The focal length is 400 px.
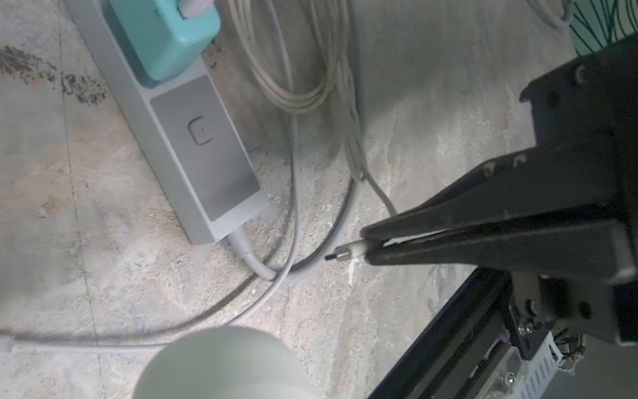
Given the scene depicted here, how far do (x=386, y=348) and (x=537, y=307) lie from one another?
0.139 metres

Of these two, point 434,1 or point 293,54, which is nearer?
point 293,54

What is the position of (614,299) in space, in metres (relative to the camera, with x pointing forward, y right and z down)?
(0.177, 0.107, 0.037)

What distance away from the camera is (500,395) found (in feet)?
1.291

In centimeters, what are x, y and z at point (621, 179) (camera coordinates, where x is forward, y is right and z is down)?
(15.1, 9.0, -0.5)

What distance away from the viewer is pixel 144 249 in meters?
0.203

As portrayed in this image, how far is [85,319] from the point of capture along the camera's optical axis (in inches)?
6.99

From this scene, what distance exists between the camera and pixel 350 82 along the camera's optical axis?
33.2 cm

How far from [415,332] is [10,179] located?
0.307 meters

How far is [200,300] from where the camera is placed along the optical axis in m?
0.222

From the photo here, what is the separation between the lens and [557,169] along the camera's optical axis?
15.3cm

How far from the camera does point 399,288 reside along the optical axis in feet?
1.105

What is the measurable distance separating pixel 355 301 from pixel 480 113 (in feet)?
0.793

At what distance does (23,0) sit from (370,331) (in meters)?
0.293

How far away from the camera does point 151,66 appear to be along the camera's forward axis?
170 mm

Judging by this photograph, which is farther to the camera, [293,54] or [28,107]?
[293,54]

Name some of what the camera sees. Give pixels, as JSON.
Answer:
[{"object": "plug", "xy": [345, 251]}]

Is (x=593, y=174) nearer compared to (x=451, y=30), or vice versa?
(x=593, y=174)
